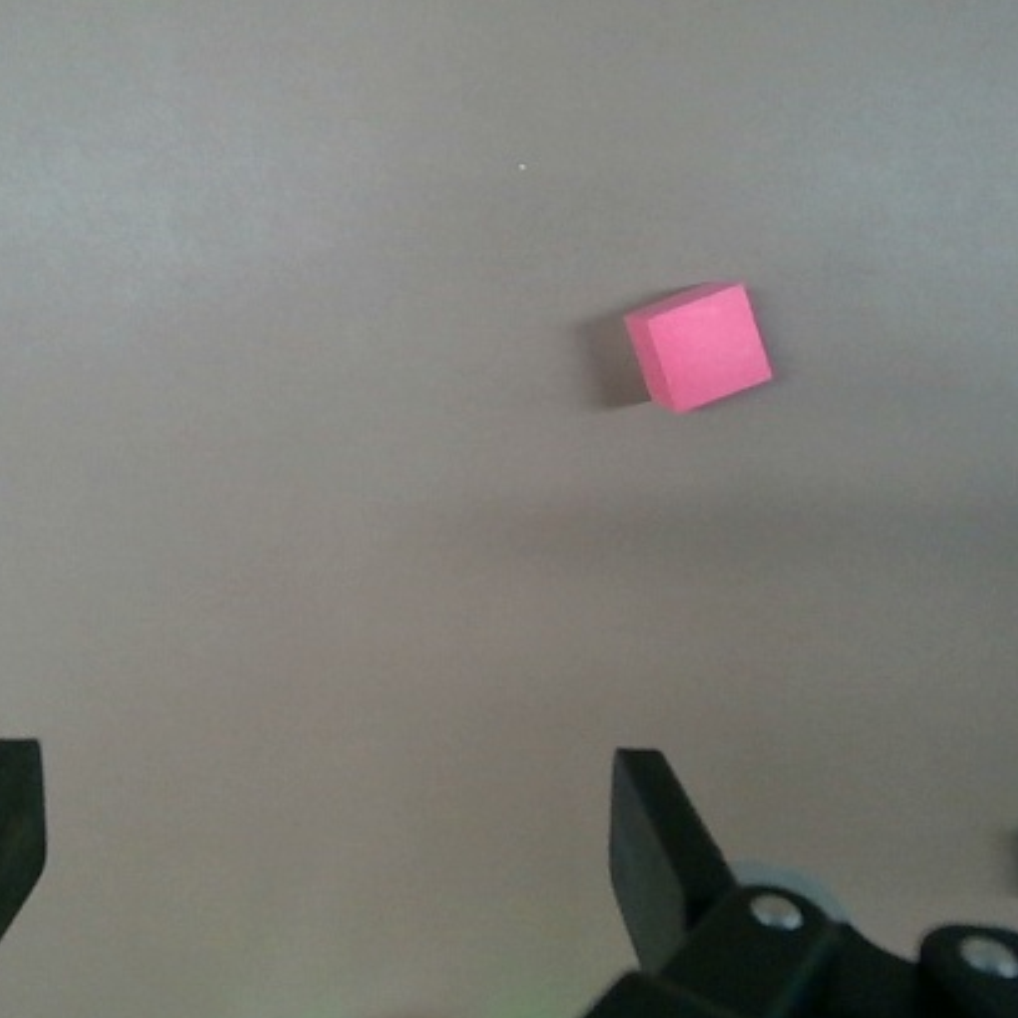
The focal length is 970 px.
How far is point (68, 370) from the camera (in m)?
0.638
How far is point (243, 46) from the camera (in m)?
0.599
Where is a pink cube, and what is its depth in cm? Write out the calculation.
Position in the image: (699, 345)
Edges: (681, 295), (718, 398)
Size in pixels = sqrt((718 - 681)^2 + (398 - 295)^2) = 109 px
Actual size ≈ 6.5 cm
Depth = focal length * actual size / size in pixels = 970 * 6.5 / 109 = 57.8 cm
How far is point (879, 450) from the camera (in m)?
0.629
